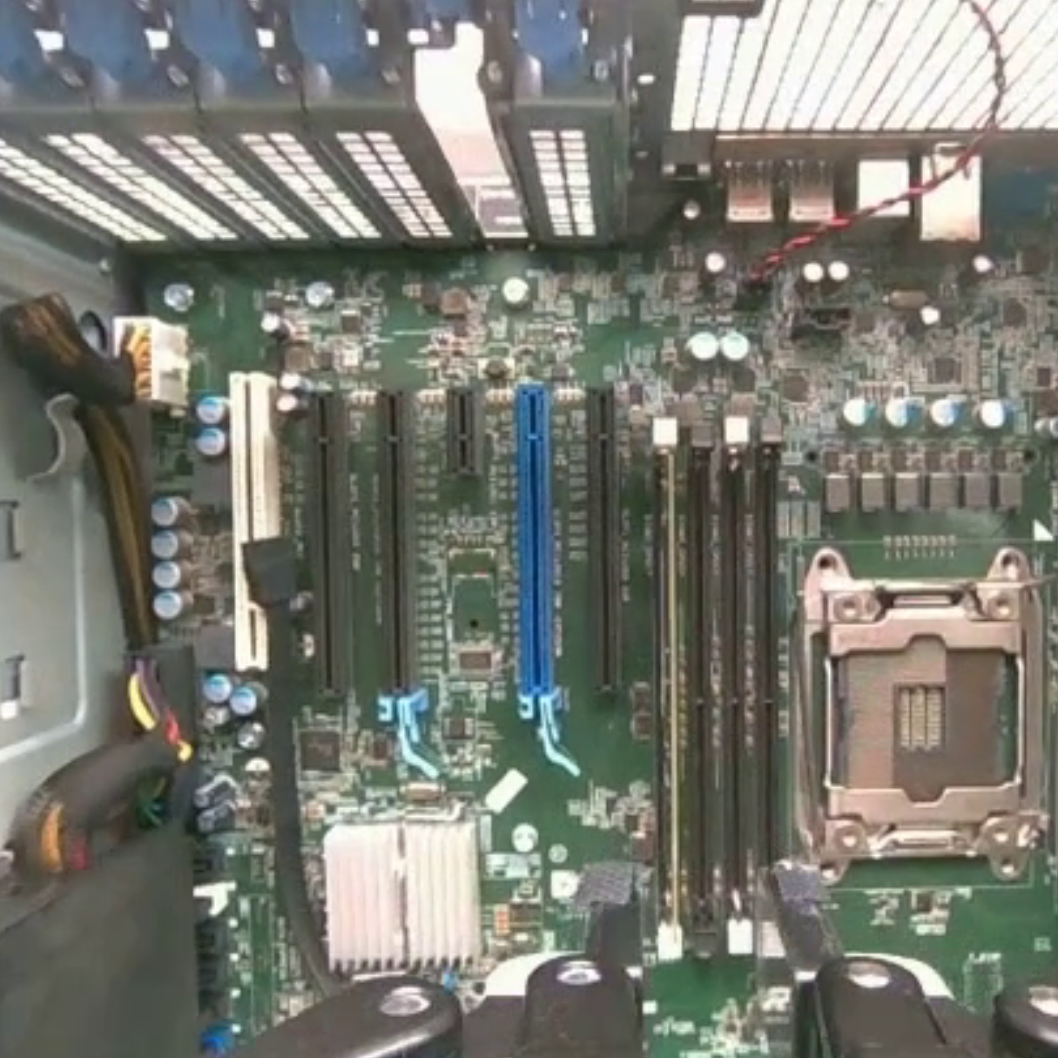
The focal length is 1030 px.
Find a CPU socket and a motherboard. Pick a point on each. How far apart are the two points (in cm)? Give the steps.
CPU socket: pixel (918, 706), depth ≈ 31.2 cm
Motherboard: pixel (690, 568), depth ≈ 30.9 cm
Offset in the image plane ≈ 8.1 cm
Depth offset = 31.2 - 30.9 = 0.3 cm
Distance = sqrt(offset in the image plane^2 + depth offset^2) = sqrt(8.1^2 + 0.3^2) = 8.1 cm
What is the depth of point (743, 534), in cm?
30.8
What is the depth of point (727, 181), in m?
0.292
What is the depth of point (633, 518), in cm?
31.0
